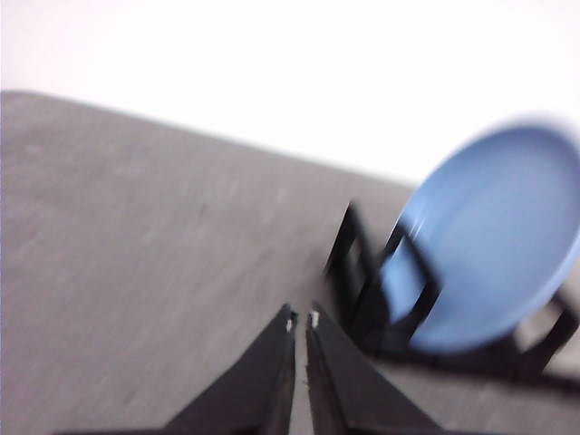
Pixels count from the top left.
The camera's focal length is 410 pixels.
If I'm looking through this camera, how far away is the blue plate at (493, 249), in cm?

34.1 cm.

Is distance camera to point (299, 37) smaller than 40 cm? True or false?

False.

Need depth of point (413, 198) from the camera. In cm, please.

43.4 cm.

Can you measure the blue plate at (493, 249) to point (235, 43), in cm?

50.2 cm.

